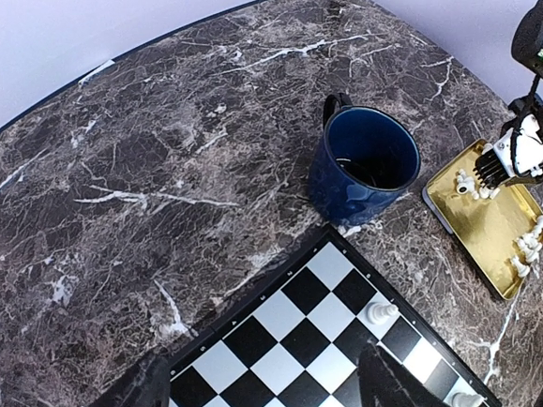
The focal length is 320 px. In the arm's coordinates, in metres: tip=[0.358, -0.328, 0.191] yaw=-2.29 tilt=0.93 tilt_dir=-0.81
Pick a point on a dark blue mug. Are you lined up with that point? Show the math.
Dark blue mug: pixel (366, 161)
Where the gripper would land, going straight down: (240, 363)
Offset right in the picture ≈ 0.130 m
Offset up in the picture ≈ 0.192 m
Picture right, in the arm's axes = (cos(yaw), sin(yaw)) = (cos(-2.29), sin(-2.29)) = (-0.659, -0.752)
Picture up, in the arm's axes = (-sin(yaw), cos(yaw)) = (0.752, -0.659)
Move = offset right · picture right + offset up · picture up = 0.130 · (-0.659, -0.752) + 0.192 · (0.752, -0.659) = (0.059, -0.224) m
Target = tip + move = (0.358, -0.328) + (0.059, -0.224) = (0.417, -0.552) m
Distance to move = √(0.059² + (-0.224)²) = 0.232 m
Lined up (within 0.02 m)? 0.232 ≥ 0.02, so no
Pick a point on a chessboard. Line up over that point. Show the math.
Chessboard: pixel (277, 359)
Where the gripper would land, going straight down: (240, 363)
Offset right in the picture ≈ 0.029 m
Offset up in the picture ≈ 0.003 m
Picture right, in the arm's axes = (cos(yaw), sin(yaw)) = (cos(-2.29), sin(-2.29)) = (-0.659, -0.752)
Picture up, in the arm's axes = (-sin(yaw), cos(yaw)) = (0.752, -0.659)
Move = offset right · picture right + offset up · picture up = 0.029 · (-0.659, -0.752) + 0.003 · (0.752, -0.659) = (-0.017, -0.024) m
Target = tip + move = (0.358, -0.328) + (-0.017, -0.024) = (0.341, -0.352) m
Distance to move = √((-0.017)² + (-0.024)²) = 0.029 m
Lined up already (within 0.02 m)? 0.029 ≥ 0.02, so no
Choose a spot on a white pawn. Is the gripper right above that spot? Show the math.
White pawn: pixel (379, 312)
Where the gripper would land, going straight down: (240, 363)
Offset right in the picture ≈ 0.118 m
Offset up in the picture ≈ 0.037 m
Picture right, in the arm's axes = (cos(yaw), sin(yaw)) = (cos(-2.29), sin(-2.29)) = (-0.659, -0.752)
Picture up, in the arm's axes = (-sin(yaw), cos(yaw)) = (0.752, -0.659)
Move = offset right · picture right + offset up · picture up = 0.118 · (-0.659, -0.752) + 0.037 · (0.752, -0.659) = (-0.050, -0.113) m
Target = tip + move = (0.358, -0.328) + (-0.050, -0.113) = (0.308, -0.441) m
Distance to move = √((-0.050)² + (-0.113)²) = 0.124 m
Lined up (within 0.02 m)? 0.124 ≥ 0.02, so no
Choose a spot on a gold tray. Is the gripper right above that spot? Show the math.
Gold tray: pixel (487, 225)
Where the gripper would land, going straight down: (240, 363)
Offset right in the picture ≈ 0.300 m
Offset up in the picture ≈ 0.127 m
Picture right, in the arm's axes = (cos(yaw), sin(yaw)) = (cos(-2.29), sin(-2.29)) = (-0.659, -0.752)
Picture up, in the arm's axes = (-sin(yaw), cos(yaw)) = (0.752, -0.659)
Move = offset right · picture right + offset up · picture up = 0.300 · (-0.659, -0.752) + 0.127 · (0.752, -0.659) = (-0.102, -0.309) m
Target = tip + move = (0.358, -0.328) + (-0.102, -0.309) = (0.256, -0.637) m
Distance to move = √((-0.102)² + (-0.309)²) = 0.325 m
Lined up (within 0.02 m)? 0.325 ≥ 0.02, so no
